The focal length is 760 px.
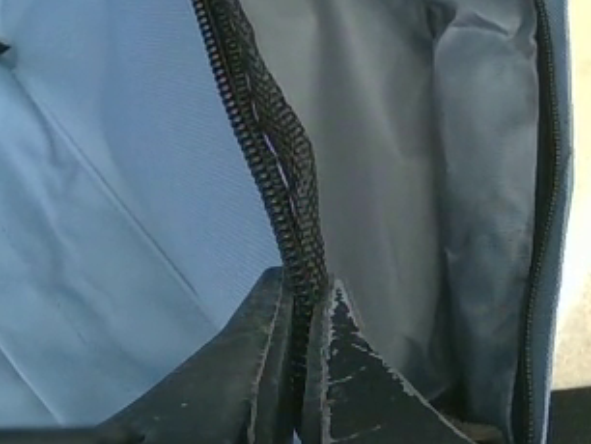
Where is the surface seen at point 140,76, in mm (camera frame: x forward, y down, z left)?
(226, -44, 46)

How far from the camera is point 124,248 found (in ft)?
0.935

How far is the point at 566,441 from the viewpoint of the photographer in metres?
0.315

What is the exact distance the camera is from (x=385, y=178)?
1.015ft

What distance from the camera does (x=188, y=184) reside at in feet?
0.729

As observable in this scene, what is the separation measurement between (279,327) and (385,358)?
19.0 centimetres

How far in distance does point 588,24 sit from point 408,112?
0.103m

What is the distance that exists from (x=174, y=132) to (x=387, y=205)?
0.115 m

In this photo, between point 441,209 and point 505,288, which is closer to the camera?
point 505,288

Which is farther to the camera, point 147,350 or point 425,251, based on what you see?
point 425,251

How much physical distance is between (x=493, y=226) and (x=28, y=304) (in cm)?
17.4

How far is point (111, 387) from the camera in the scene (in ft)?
0.910

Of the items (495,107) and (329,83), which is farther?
(329,83)

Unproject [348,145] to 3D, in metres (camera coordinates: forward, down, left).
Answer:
(0.313, -0.032, -0.022)

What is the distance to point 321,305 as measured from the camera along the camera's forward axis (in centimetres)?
12.7

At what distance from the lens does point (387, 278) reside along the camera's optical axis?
30.5 centimetres

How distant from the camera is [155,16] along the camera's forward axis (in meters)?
0.212

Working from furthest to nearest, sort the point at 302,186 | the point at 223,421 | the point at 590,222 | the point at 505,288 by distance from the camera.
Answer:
the point at 590,222
the point at 505,288
the point at 302,186
the point at 223,421

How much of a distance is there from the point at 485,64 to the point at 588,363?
0.140 meters

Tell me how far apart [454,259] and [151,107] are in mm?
134

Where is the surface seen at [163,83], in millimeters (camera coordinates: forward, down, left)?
(219, -40, 38)

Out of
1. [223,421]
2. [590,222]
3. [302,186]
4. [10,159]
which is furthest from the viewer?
[590,222]

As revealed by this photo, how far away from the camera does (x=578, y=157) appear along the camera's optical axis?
330 mm
